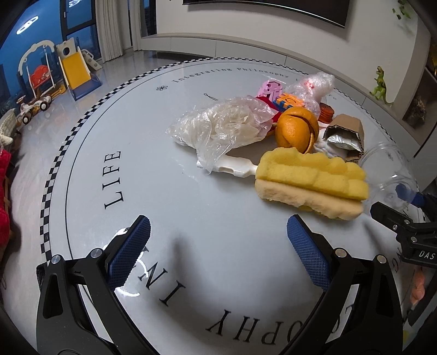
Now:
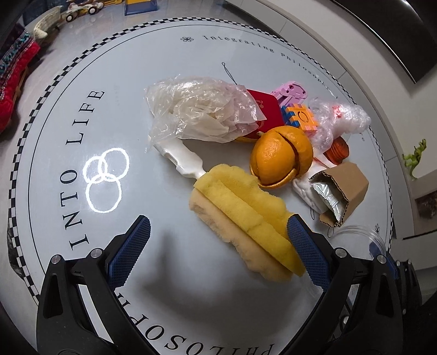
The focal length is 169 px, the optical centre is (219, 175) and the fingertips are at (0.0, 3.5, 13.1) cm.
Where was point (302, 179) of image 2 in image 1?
[318, 141]
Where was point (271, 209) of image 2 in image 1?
[318, 161]
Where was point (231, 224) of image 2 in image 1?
[298, 188]
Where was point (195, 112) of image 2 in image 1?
[233, 126]
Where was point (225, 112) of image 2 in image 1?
[250, 118]
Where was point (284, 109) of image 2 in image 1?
[275, 102]
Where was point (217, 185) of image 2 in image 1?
[273, 166]
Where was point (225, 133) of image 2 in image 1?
[257, 133]
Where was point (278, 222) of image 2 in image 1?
[329, 167]
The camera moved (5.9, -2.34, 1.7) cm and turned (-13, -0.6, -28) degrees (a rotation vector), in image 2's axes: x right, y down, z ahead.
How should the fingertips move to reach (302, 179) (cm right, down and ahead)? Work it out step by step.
In image 1: (318, 141)
Lens distortion: too large to triangulate
Estimated depth: about 18.1 cm
Right of the camera: about 9.7 cm
Down from the camera: about 0.6 cm
Offset = (right, down, depth) - fingertips = (9.7, 0.6, 18.1) - (0.0, 3.5, 13.1) = (9.7, -2.9, 5.0) cm
Is that point where the fingertips would close? no
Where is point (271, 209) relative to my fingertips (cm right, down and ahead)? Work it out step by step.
In image 1: (318, 161)
Lens distortion: too large to triangulate
Estimated depth: about 12.9 cm
Right of the camera: about 4.1 cm
Down from the camera: about 2.8 cm
Offset = (right, down, depth) - fingertips = (4.1, 2.8, 12.9) - (0.0, 3.5, 13.1) = (4.1, -0.7, -0.2) cm
Is that point where the fingertips would close? maybe
